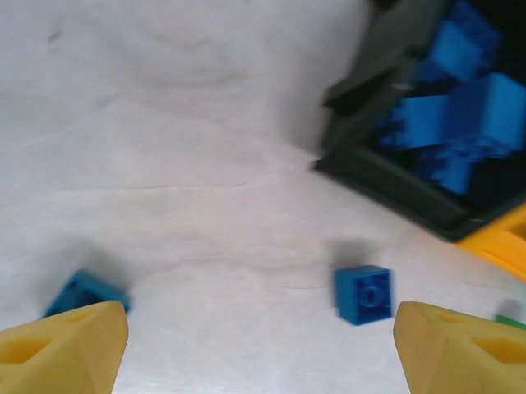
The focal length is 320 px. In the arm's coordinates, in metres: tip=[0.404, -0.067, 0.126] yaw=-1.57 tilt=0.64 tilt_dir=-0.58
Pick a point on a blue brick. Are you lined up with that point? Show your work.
Blue brick: pixel (362, 287)
Going straight down, the gripper lands at: (193, 269)
Error right in the picture ≈ 0.104 m
Error up in the picture ≈ -0.015 m
Picture right, in the arm's axes = (cos(yaw), sin(yaw)) = (cos(-1.57), sin(-1.57)) = (0.001, -1.000)
Picture up, in the arm's axes = (-sin(yaw), cos(yaw)) = (1.000, 0.001)
Move = error right × picture right + error up × picture up = 0.104 × (0.001, -1.000) + (-0.015) × (1.000, 0.001) = (-0.015, -0.104) m
Goal = tip + move = (0.404, -0.067) + (-0.015, -0.104) = (0.389, -0.171) m
Length of the move = √((-0.015)² + (-0.104)²) = 0.105 m
Lined up (within 0.02 m)? 0.105 ≥ 0.02, so no
